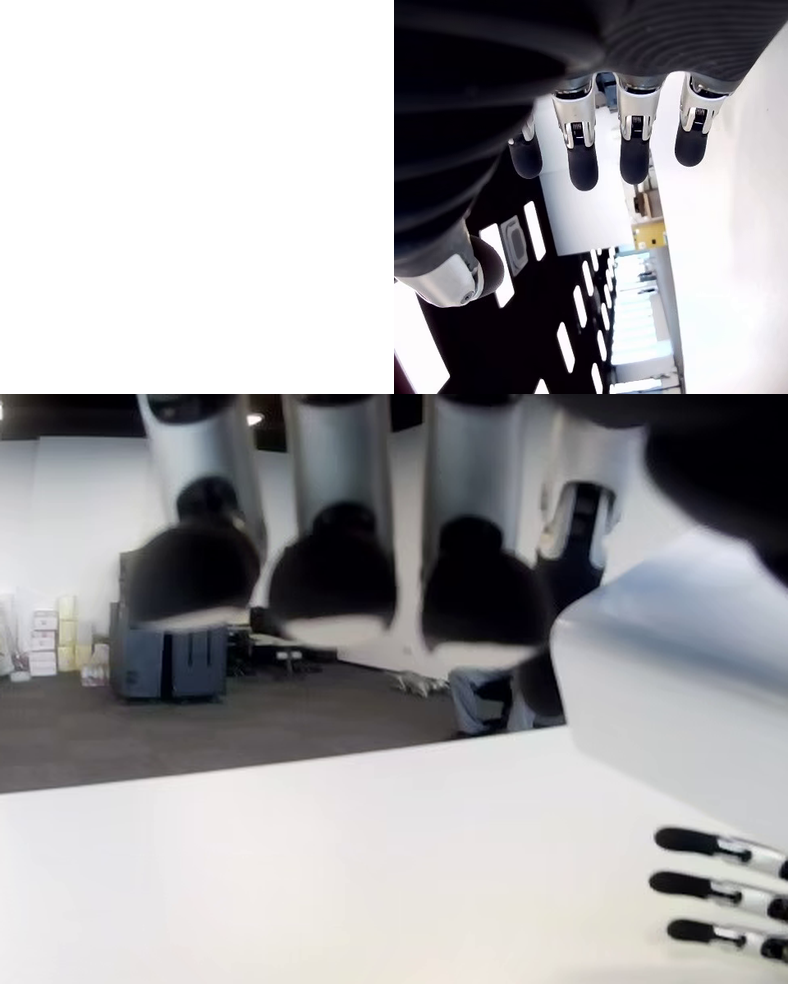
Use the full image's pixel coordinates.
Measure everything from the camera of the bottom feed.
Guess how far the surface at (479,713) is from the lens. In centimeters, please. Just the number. 378.7
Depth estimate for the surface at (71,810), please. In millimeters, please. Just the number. 470
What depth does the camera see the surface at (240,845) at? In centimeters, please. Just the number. 43.8
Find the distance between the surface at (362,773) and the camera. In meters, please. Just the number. 0.647
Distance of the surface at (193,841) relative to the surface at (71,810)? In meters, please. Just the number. 0.121
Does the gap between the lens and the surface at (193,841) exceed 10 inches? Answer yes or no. Yes
